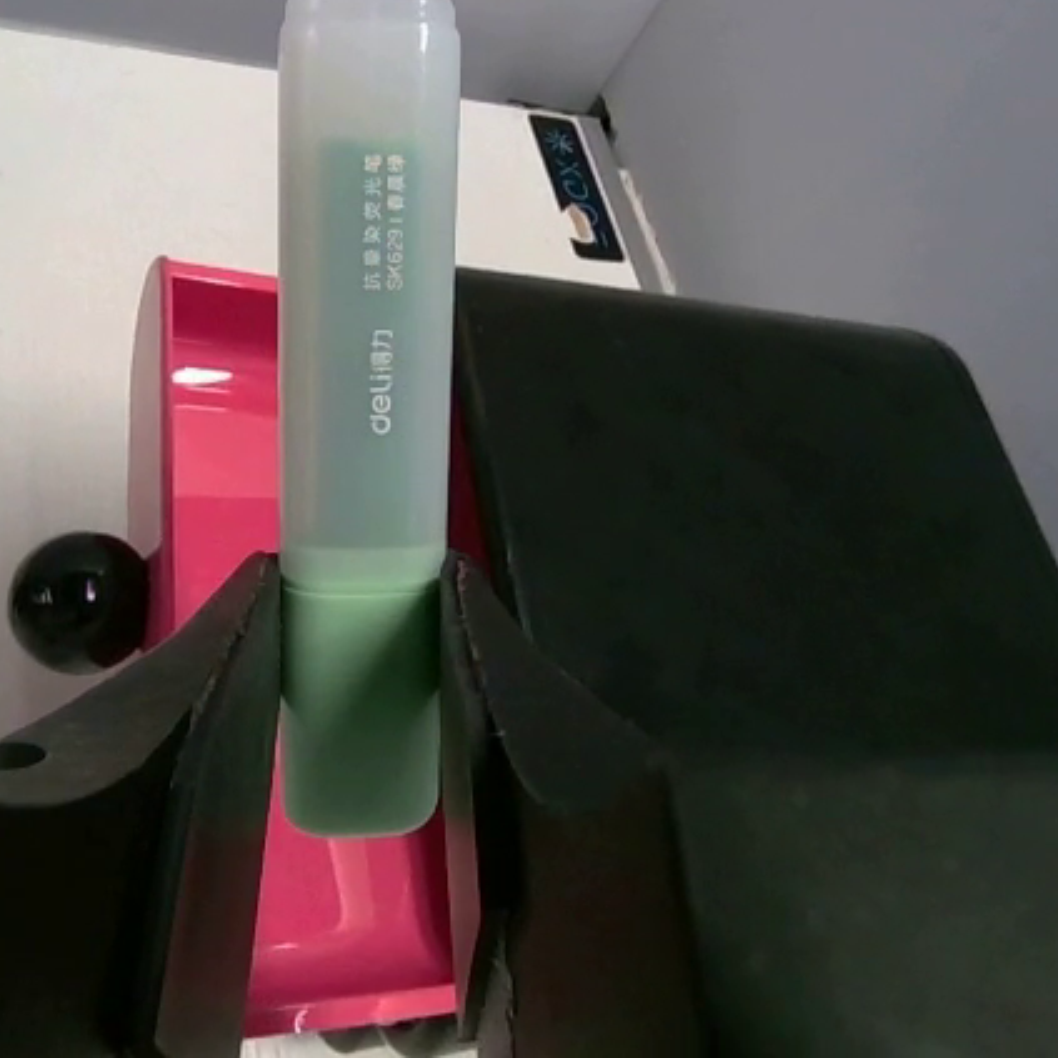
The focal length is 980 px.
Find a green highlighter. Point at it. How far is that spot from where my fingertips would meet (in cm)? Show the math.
Where the fingertips would meet: at (364, 581), depth ≈ 14.9 cm
Green highlighter: at (368, 56), depth ≈ 12.8 cm
Ahead = object depth − fingertip depth = 12.8 − 14.9 = -2.1 cm
Right of the fingertips ≈ 0.1 cm
Down from the fingertips ≈ -7.1 cm
Straight-line distance = √(ahead² + right² + down²) = √((-2.1)² + 0.1² + (-7.1)²) = 7.4 cm
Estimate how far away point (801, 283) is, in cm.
50.1
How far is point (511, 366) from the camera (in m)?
0.245
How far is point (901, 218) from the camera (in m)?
0.448
